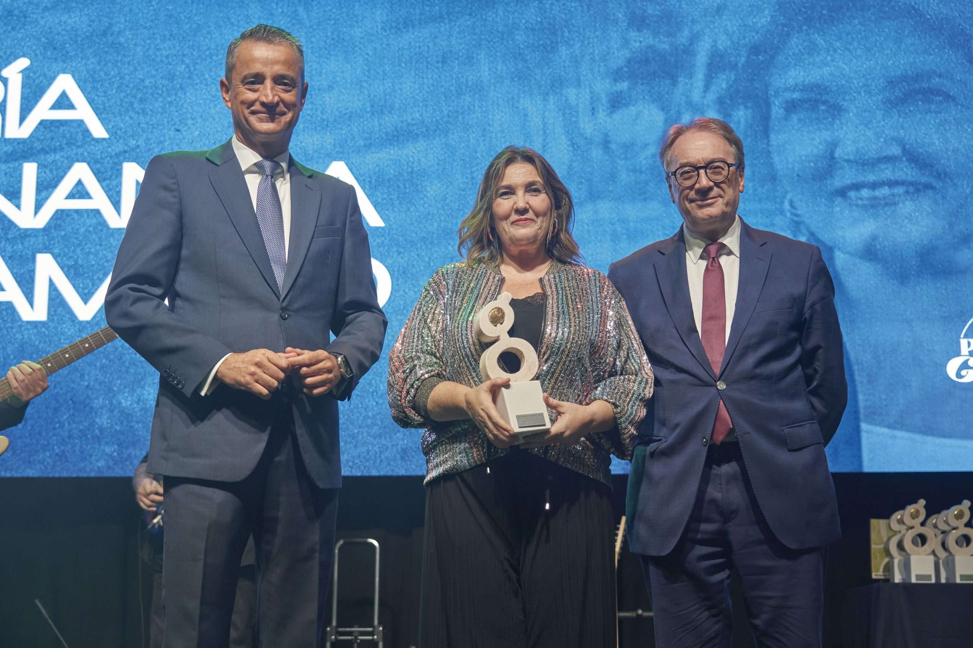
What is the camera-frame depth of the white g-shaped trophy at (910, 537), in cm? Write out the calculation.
Opposite edges: (920, 499), (918, 582)
Physical size parallel to the image plane ≈ 32.0 cm
Size in pixels = √((920 - 918)² + (582 - 499)²) = 83 px
Focal length ≈ 920 px
Distance from the camera = focal length × physical size / size in pixels = 920 × 32.0 / 83 = 354.7 cm
